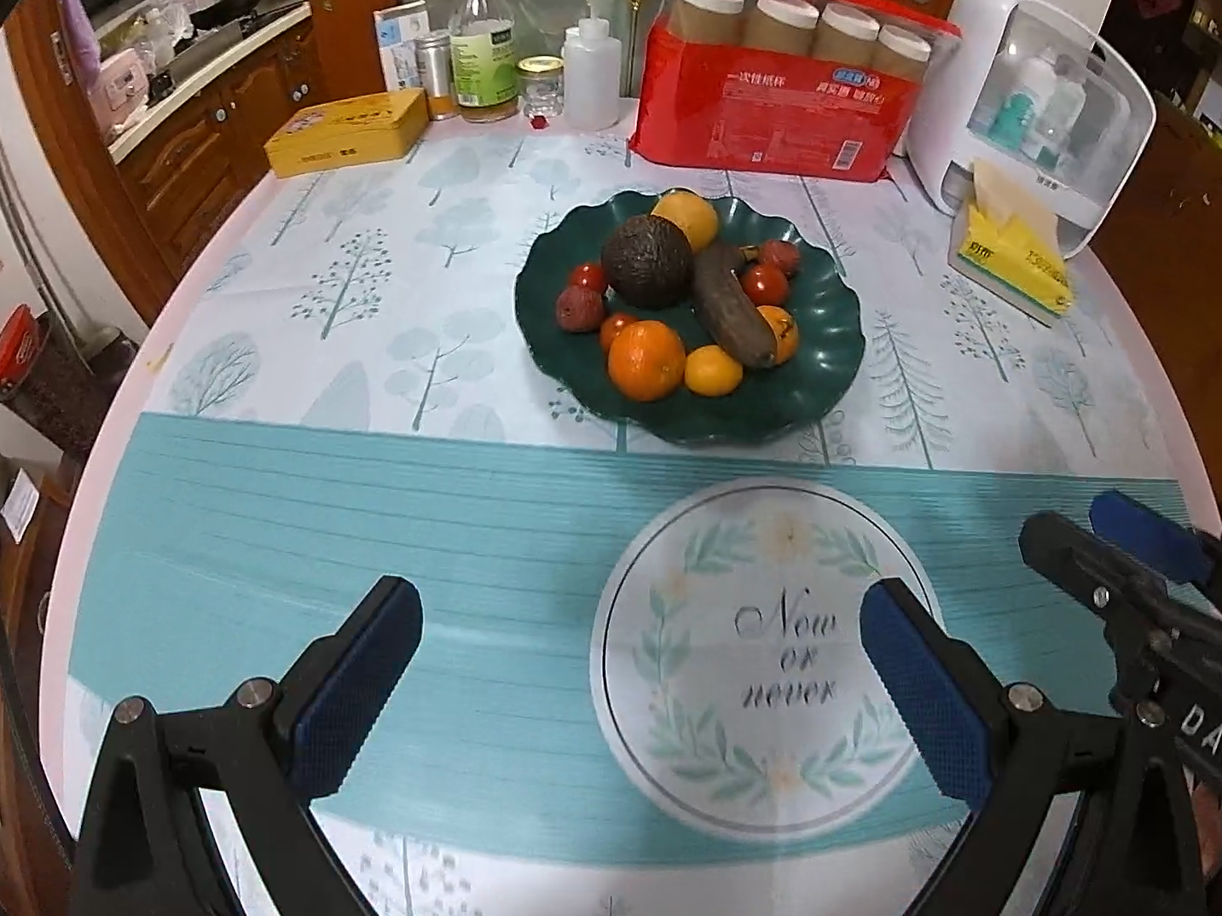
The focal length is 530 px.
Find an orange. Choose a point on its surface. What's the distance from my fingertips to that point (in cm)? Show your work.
Where the fingertips would meet: at (634, 571), depth ≈ 13.1 cm
Orange: at (645, 354), depth ≈ 29.0 cm
Ahead = object depth - fingertip depth = 29.0 - 13.1 = 15.9 cm
Right of the fingertips ≈ 0.6 cm
Down from the fingertips ≈ -7.9 cm
Total distance = √(ahead² + right² + down²) = √(15.9² + 0.6² + (-7.9)²) = 17.8 cm
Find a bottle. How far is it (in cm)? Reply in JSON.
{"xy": [483, 19], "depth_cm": 41.4}
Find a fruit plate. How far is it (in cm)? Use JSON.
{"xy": [787, 397], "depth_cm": 32.4}
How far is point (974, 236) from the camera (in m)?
0.397
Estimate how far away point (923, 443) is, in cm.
32.5
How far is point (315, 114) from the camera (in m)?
0.455
